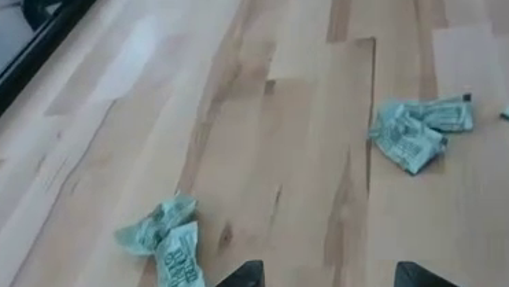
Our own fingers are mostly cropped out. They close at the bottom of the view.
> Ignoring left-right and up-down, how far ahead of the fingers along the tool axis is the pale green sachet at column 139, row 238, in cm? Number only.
14.7
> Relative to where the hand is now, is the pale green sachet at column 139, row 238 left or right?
left
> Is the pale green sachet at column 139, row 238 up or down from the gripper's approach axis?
down
